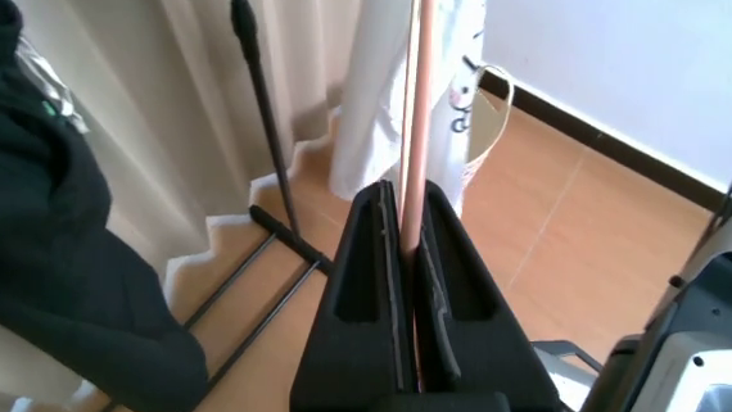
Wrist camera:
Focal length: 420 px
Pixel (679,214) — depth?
1.37 meters
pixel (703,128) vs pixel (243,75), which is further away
Pixel (703,128)
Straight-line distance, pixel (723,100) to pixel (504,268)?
0.74 meters
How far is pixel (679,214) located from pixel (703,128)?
0.30 meters
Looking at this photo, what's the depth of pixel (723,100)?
1.13 meters
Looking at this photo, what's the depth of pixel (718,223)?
0.39 meters
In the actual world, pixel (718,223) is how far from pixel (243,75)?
0.91 meters
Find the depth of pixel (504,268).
1.28 meters
